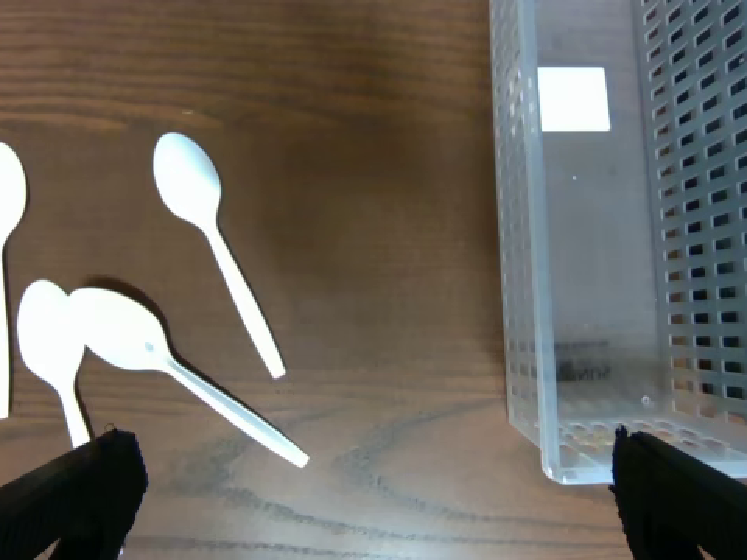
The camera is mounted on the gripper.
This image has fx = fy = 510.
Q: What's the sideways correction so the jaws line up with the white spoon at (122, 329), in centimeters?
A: 14.9 to the left
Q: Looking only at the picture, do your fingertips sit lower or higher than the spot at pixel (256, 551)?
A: higher
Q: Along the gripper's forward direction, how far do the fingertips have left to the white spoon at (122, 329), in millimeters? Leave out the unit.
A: 186
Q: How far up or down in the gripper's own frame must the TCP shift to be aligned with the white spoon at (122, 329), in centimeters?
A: 8.6 down
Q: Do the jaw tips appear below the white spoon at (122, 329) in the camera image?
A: yes
